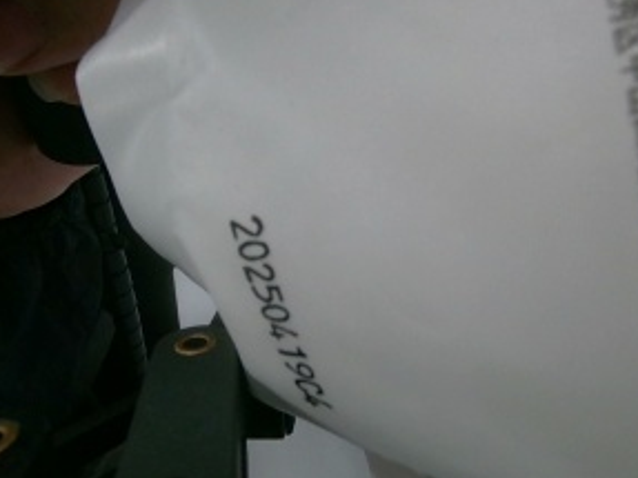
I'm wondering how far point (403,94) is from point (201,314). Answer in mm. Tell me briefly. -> The straight-line distance between point (201,314) and point (403,94) is 334mm.
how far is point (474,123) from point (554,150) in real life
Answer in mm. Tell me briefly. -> A string stretched from point (554,150) to point (474,123) would measure 9mm.
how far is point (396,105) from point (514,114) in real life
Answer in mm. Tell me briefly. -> The distance from point (514,114) to point (396,105) is 13mm.
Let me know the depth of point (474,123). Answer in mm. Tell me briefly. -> Seen from the camera, point (474,123) lies at a depth of 51mm.
